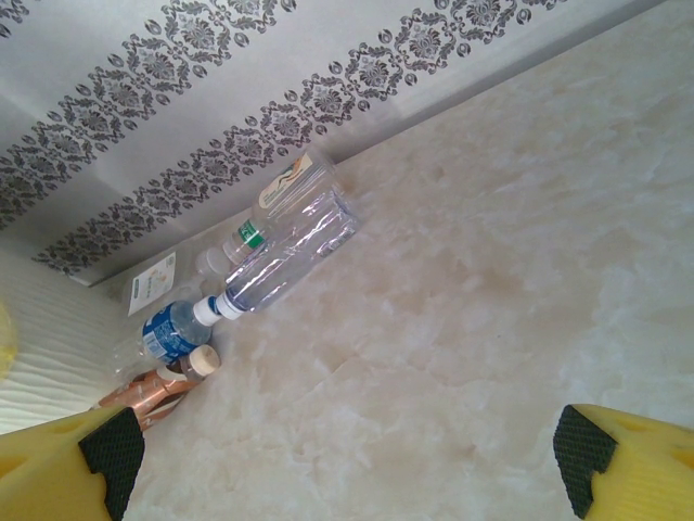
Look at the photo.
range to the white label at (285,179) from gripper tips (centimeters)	40.4
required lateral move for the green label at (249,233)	left
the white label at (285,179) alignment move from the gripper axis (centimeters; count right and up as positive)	(-6.7, -4.7)
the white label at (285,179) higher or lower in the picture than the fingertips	higher
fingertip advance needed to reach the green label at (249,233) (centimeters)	38.7
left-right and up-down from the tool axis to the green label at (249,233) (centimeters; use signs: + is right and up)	(-11.0, -10.8)
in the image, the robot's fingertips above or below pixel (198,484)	above
